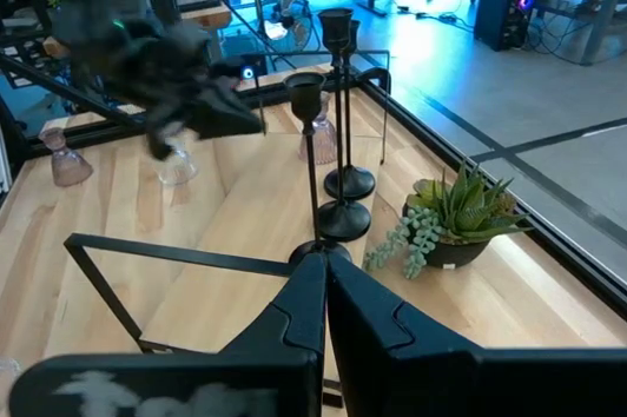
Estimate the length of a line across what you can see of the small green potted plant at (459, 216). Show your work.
Actual size ≈ 14.4 cm
Edges: (385, 241), (514, 198)
Apparent size = √((514 − 385)² + (241 − 198)²) = 136 px
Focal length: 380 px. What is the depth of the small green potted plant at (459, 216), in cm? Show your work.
Distance = focal length × actual size / apparent size = 380 × 14.4 / 136 = 40.2 cm
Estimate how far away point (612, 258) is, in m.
1.464
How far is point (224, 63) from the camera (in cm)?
46.8
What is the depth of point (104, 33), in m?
0.374
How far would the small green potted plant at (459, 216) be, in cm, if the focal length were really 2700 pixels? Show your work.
Distance = focal length × actual size / apparent size = 2700 × 14.4 / 136 = 285.9 cm
